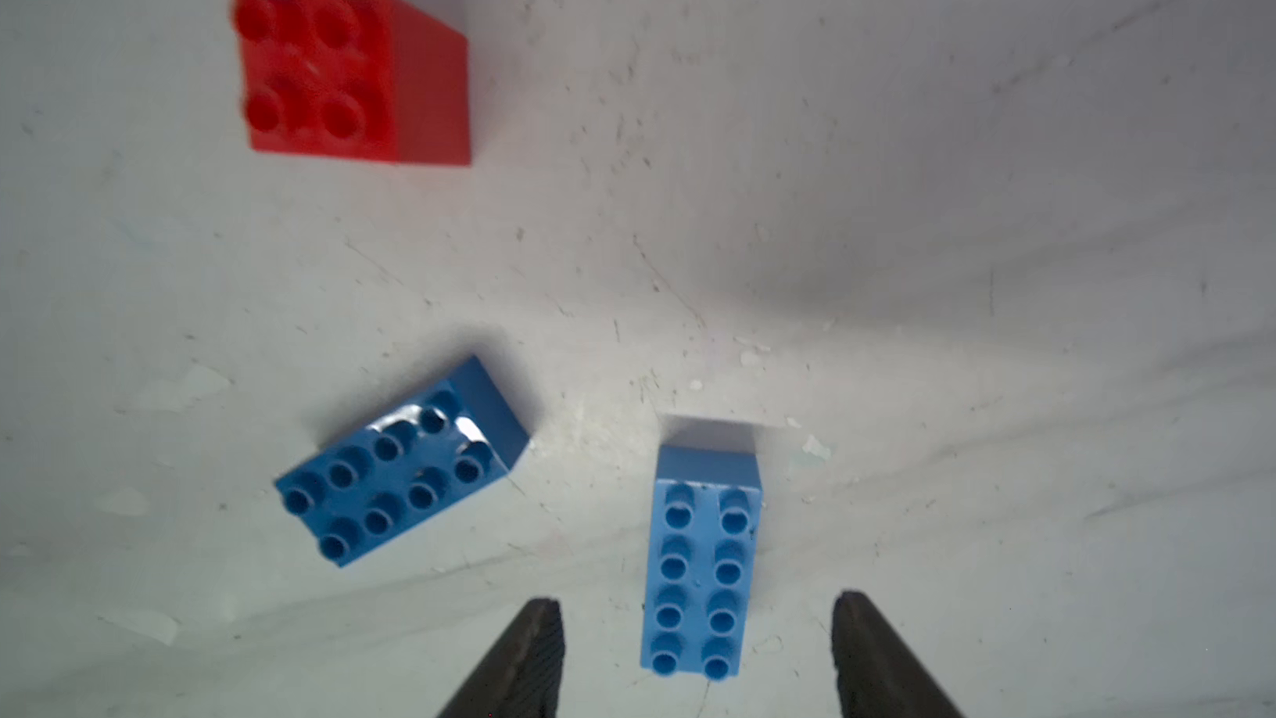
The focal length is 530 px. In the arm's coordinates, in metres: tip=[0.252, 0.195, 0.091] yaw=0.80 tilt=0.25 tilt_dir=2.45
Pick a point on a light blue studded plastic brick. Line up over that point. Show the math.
Light blue studded plastic brick: pixel (709, 490)
Spot straight below the gripper: (700, 445)
Error right in the picture: about 0.003 m
Error up in the picture: about -0.006 m
Picture right, in the arm's axes = (cos(yaw), sin(yaw)) = (cos(0.80), sin(0.80)) = (0.697, 0.717)
Picture up, in the arm's axes = (-sin(yaw), cos(yaw)) = (-0.717, 0.697)
Move = error right * picture right + error up * picture up = 0.003 * (0.697, 0.717) + (-0.006) * (-0.717, 0.697) = (0.006, -0.002) m
Goal = tip + move = (0.252, 0.195) + (0.006, -0.002) = (0.258, 0.193) m
Length of the move = sqrt(0.006^2 + (-0.002)^2) = 0.006 m
Lined up already (within 0.02 m)? 0.006 < 0.02, so yes
